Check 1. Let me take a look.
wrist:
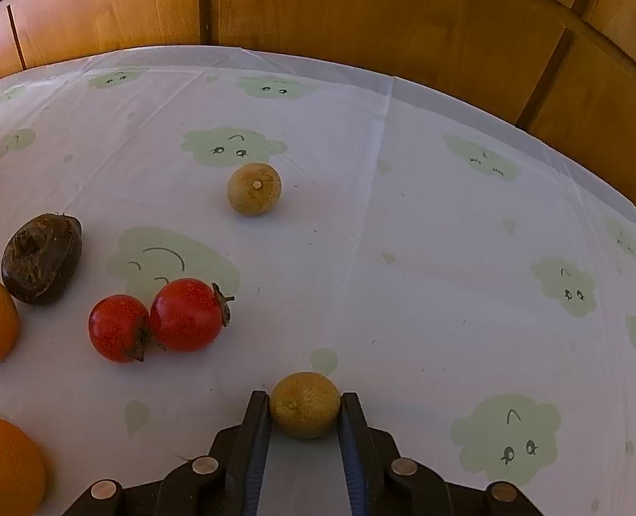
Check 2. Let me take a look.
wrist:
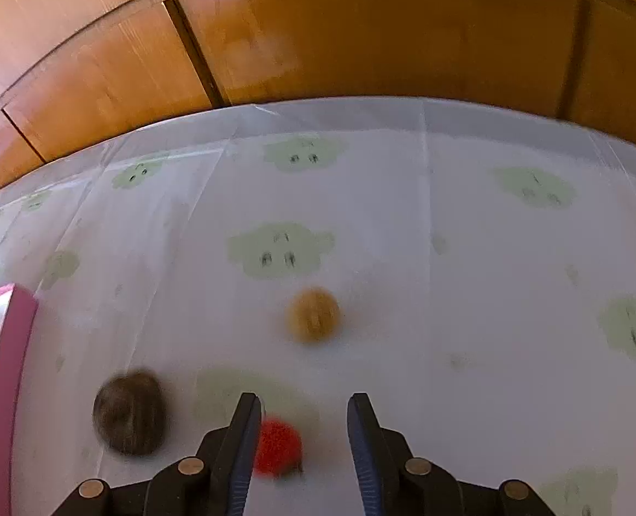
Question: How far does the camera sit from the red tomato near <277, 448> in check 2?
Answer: 0.122 m

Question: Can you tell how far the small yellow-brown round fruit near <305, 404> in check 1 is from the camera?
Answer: 0.102 m

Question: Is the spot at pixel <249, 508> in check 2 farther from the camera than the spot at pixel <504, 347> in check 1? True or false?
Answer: false

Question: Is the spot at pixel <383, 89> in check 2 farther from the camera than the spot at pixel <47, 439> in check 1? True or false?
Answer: true

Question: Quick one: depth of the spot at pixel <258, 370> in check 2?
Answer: 0.164 m

